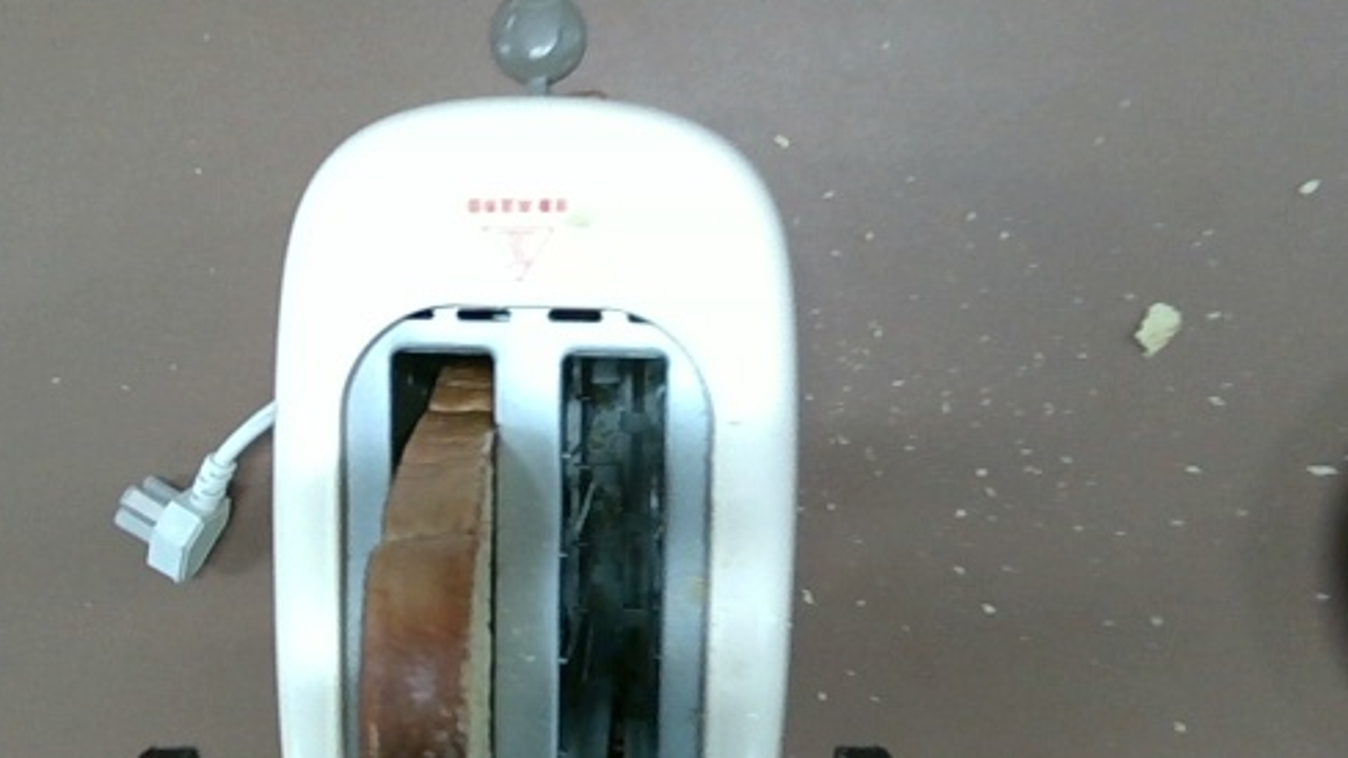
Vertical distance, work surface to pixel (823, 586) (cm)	0.0
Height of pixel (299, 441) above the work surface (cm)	16.1
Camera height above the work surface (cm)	41.4
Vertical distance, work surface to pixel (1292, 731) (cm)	0.0
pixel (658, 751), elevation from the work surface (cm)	15.2
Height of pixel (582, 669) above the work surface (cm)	14.4
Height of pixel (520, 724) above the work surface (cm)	15.7
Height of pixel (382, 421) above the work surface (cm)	15.8
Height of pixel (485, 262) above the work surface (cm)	16.2
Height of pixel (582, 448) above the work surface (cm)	14.4
